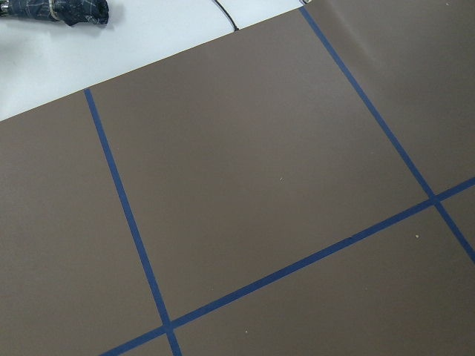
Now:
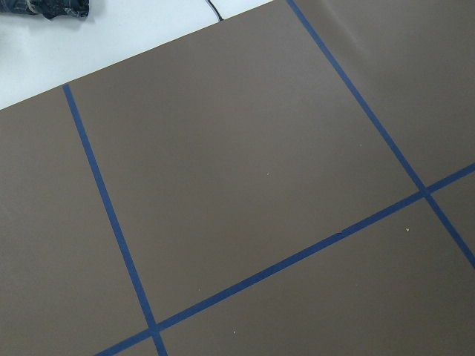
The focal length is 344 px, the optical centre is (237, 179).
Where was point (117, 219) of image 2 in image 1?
[134, 219]
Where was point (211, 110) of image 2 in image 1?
[227, 116]
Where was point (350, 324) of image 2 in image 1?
[360, 327]
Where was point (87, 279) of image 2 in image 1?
[104, 276]
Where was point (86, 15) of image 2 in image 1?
[106, 22]
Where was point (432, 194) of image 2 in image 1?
[441, 202]
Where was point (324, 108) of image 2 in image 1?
[336, 116]
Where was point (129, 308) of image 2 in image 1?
[144, 306]
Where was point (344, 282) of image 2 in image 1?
[354, 286]
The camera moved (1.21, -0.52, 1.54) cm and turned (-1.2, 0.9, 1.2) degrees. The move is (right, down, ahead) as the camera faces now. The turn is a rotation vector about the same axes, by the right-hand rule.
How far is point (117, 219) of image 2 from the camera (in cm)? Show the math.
In image 1: (134, 219)
Lens distortion: small
With the camera's turn undone = (134, 219) rotated by (1.2, -0.9, -1.2) degrees = (129, 214)
Parallax in x = 129 − 117 = 12 px
Pixels from centre = 129 − 237 = -108 px
Depth = (focal length × move right − pixels from centre × move ahead) ÷ parallax = (344 × 1.21 − (-108) × 1.54) ÷ 12 = (416.24 − (-166.32)) ÷ 12 = 582.56 ÷ 12 = 48.5 cm
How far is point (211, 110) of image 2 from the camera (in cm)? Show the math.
In image 1: (227, 116)
Lens distortion: small
With the camera's turn undone = (227, 116) rotated by (1.2, -0.9, -1.2) degrees = (220, 109)
Parallax in x = 220 − 211 = 9 px, too small to triangulate
Estimated depth ≈ 53.2 cm
